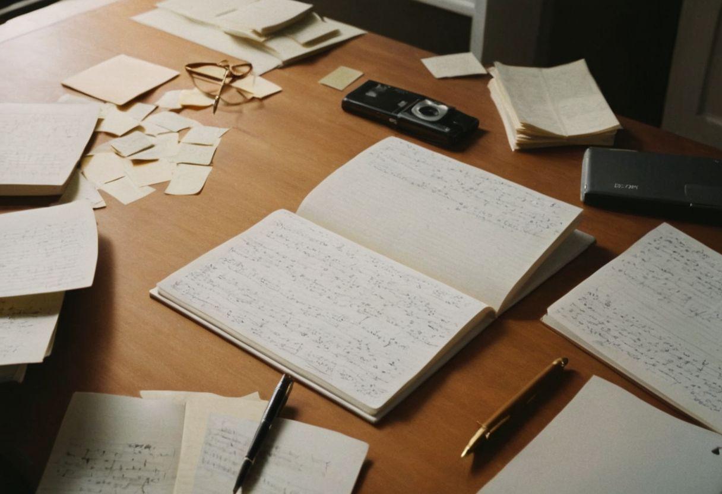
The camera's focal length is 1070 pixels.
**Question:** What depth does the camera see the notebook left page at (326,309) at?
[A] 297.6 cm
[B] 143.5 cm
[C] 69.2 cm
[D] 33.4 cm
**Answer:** [C] 69.2 cm

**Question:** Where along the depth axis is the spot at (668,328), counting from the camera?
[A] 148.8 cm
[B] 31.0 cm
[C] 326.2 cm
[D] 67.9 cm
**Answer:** [D] 67.9 cm

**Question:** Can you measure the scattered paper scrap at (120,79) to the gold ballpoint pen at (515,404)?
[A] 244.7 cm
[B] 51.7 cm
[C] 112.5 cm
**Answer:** [B] 51.7 cm

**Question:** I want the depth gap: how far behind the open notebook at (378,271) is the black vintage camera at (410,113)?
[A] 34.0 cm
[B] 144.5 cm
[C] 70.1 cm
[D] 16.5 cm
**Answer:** [D] 16.5 cm

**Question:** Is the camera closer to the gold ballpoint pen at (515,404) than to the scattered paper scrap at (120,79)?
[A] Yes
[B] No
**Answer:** [A] Yes

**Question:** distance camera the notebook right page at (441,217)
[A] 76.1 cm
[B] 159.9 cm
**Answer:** [A] 76.1 cm

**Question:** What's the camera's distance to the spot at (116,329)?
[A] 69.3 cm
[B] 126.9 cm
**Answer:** [A] 69.3 cm

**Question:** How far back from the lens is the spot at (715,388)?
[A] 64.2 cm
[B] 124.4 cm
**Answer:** [A] 64.2 cm

